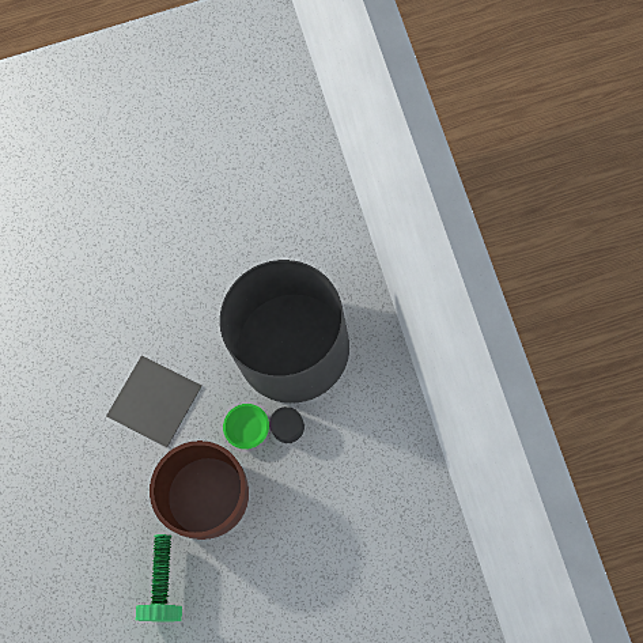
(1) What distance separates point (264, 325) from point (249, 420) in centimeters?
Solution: 11.2 cm
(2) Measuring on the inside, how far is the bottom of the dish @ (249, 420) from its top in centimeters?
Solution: 1.0 cm
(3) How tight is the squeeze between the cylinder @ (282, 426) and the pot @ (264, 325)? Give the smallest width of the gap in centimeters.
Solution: 0.9 cm
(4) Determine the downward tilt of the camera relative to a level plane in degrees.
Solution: 71°
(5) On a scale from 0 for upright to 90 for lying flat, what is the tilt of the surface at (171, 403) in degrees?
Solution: 90°
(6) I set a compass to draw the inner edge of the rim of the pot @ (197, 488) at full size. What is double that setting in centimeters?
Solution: 9.3 cm
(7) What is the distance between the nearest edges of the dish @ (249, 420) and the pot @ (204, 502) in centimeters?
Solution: 1.3 cm
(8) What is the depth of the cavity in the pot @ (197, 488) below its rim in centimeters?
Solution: 5.2 cm
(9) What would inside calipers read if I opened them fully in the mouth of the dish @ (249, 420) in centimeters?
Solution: 4.6 cm
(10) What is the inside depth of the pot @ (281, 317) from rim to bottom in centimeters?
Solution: 10.3 cm
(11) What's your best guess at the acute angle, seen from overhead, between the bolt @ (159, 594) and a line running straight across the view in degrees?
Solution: 90°
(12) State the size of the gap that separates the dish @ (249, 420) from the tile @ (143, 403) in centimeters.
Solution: 4.7 cm
